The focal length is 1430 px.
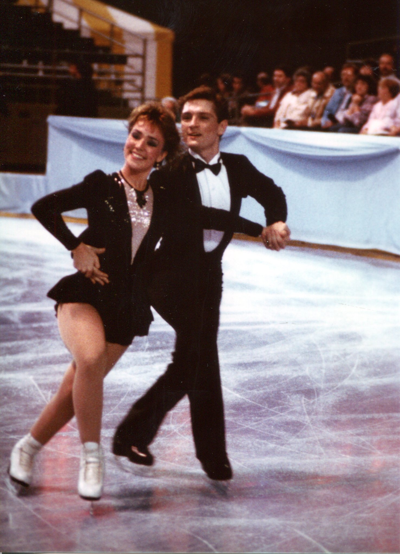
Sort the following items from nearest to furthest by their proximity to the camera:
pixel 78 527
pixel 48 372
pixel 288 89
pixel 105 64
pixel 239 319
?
pixel 78 527 < pixel 48 372 < pixel 239 319 < pixel 288 89 < pixel 105 64

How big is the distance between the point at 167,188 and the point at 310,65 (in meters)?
11.0

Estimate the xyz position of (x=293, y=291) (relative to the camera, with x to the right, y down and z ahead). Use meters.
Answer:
(0.66, 0.10, 10.07)

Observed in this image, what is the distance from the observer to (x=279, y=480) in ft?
16.6

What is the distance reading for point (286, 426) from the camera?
6039 mm

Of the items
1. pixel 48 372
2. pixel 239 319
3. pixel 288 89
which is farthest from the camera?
pixel 288 89

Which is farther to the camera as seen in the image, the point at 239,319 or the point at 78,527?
the point at 239,319

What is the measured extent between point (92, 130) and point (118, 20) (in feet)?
36.1

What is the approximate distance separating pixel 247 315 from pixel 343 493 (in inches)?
161

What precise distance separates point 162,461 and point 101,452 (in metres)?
0.79

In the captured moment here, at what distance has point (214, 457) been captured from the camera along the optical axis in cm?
500

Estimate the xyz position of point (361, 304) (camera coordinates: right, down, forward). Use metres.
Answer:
(1.09, 0.19, 9.66)

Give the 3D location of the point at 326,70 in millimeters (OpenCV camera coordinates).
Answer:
(1242, -2017, 13945)

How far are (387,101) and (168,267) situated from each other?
25.4ft

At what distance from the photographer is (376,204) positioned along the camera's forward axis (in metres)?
11.5

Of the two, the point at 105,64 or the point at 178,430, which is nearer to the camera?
the point at 178,430

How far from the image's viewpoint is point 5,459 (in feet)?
16.9

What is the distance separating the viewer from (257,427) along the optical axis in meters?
5.96

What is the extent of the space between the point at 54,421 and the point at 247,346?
3.36m

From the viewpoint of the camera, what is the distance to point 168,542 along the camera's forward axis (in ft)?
13.5

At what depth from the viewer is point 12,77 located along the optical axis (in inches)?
749

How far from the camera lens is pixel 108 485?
15.9 ft

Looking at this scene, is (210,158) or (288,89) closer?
(210,158)
